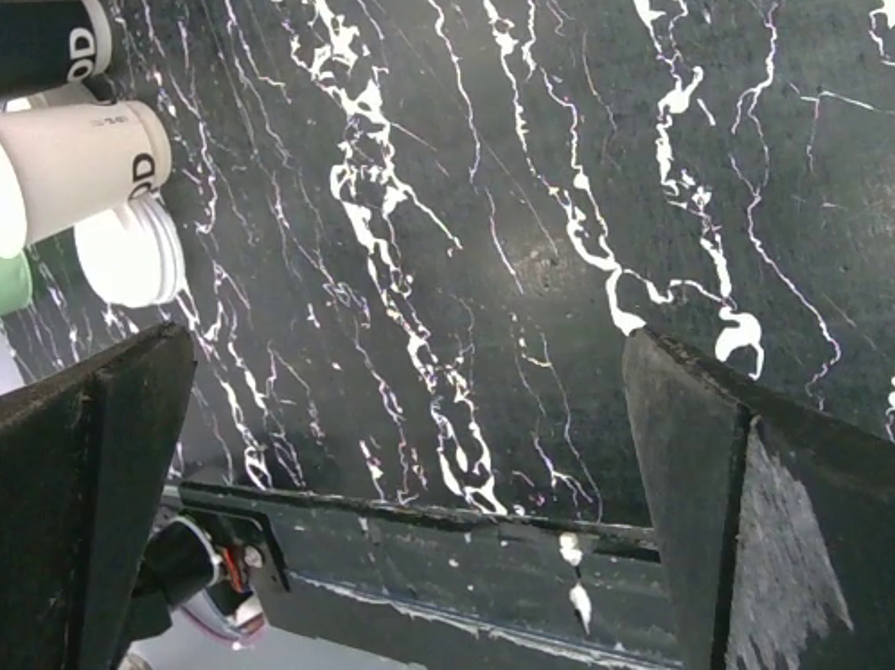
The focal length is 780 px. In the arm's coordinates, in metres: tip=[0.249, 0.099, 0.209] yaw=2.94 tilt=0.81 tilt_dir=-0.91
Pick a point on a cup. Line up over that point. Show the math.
Cup: at (42, 166)
Going straight down, the gripper lands at: (741, 138)
Offset right in the image: about -0.358 m
Offset up in the image: about -0.052 m
Image right, in the arm's axes = (cos(yaw), sin(yaw)) = (cos(2.94), sin(2.94)) = (-0.980, 0.200)
Image up, in the arm's axes = (-sin(yaw), cos(yaw)) = (-0.200, -0.980)
Move = offset right * image right + offset up * image up = -0.358 * (-0.980, 0.200) + (-0.052) * (-0.200, -0.980) = (0.361, -0.021) m
New position = tip + move = (0.249, 0.099) + (0.361, -0.021) = (0.610, 0.078) m
Length of the move = sqrt(0.361^2 + (-0.021)^2) = 0.362 m
Lined up already (within 0.02 m)? 0.362 >= 0.02, so no
